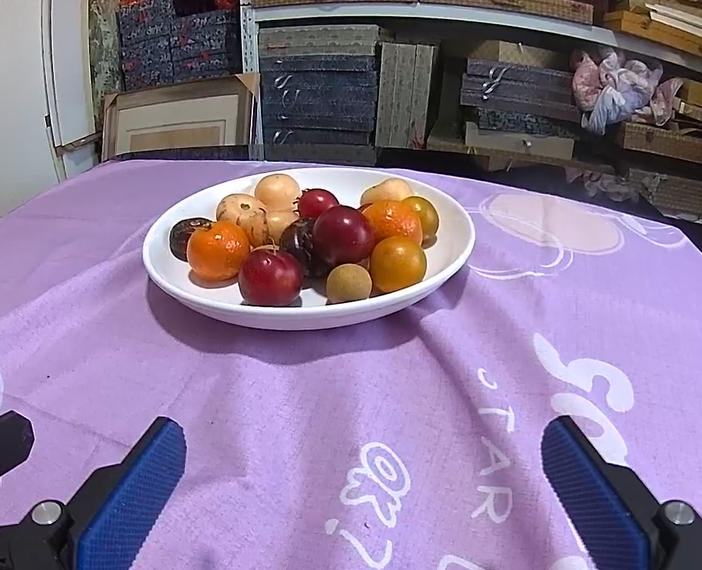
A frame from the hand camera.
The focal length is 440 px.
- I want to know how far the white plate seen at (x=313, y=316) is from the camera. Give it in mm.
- 233 millimetres
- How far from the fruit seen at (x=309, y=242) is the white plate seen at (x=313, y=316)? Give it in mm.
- 76 millimetres
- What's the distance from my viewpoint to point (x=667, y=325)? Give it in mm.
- 271 millimetres
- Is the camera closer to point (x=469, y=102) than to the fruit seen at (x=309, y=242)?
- No
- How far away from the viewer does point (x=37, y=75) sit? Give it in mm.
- 1097 millimetres
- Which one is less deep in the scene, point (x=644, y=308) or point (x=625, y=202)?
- Point (x=644, y=308)
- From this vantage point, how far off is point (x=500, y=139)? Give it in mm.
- 1246 millimetres
